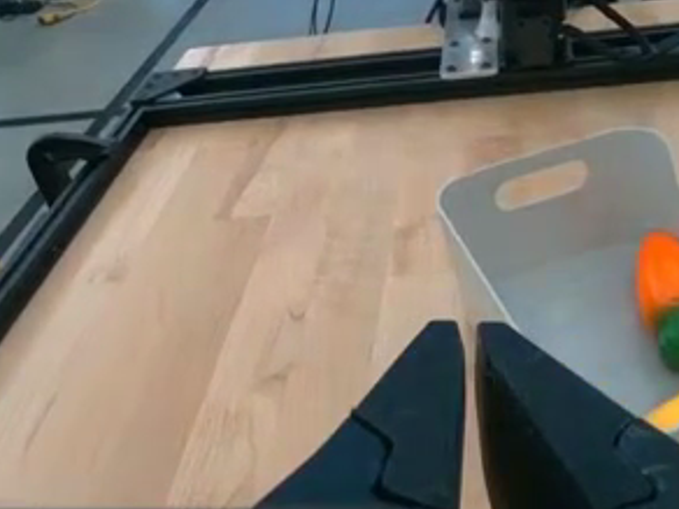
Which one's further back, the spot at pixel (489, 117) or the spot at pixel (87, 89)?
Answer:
The spot at pixel (87, 89) is further.
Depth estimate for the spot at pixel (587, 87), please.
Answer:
That's 62.6 cm.
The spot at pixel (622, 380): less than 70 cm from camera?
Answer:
Yes.
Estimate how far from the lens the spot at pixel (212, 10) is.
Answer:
That's 352.0 cm.
